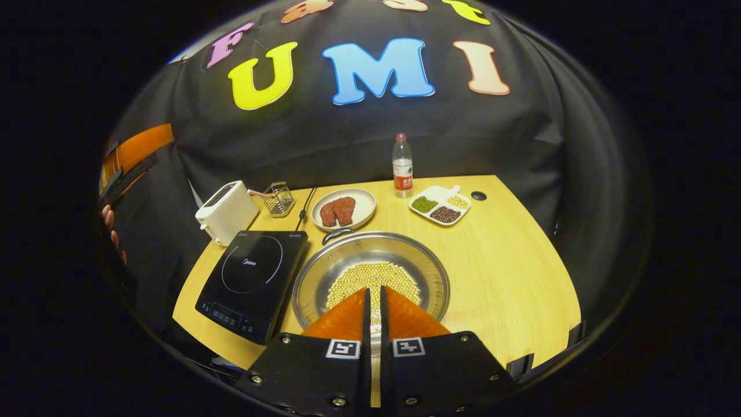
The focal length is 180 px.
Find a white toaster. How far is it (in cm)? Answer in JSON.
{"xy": [224, 216], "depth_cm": 44.6}
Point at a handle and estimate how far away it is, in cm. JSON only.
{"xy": [338, 232], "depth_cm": 46.6}
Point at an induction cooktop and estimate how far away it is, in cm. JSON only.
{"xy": [243, 303], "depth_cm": 26.9}
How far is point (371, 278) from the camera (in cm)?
36.6
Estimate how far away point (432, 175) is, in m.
0.672
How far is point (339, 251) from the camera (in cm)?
38.3
